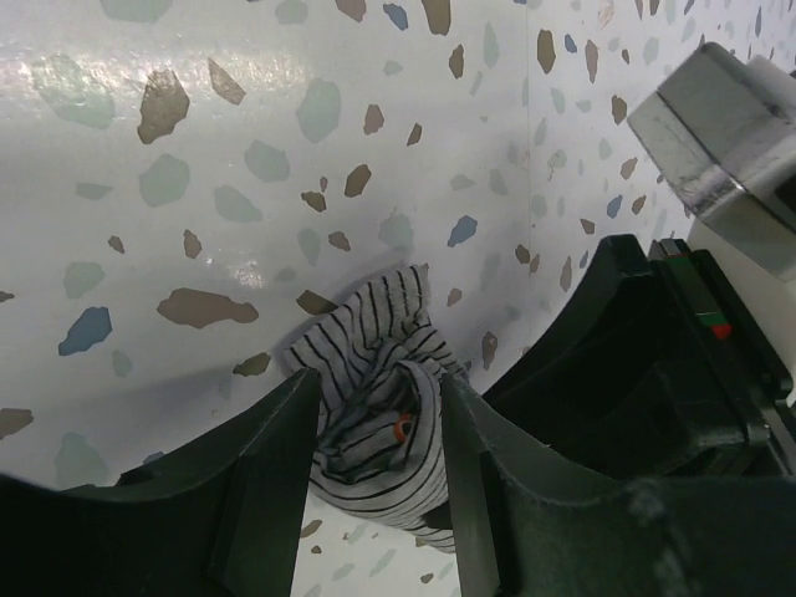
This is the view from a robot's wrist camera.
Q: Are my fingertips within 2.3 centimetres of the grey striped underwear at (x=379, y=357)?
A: No.
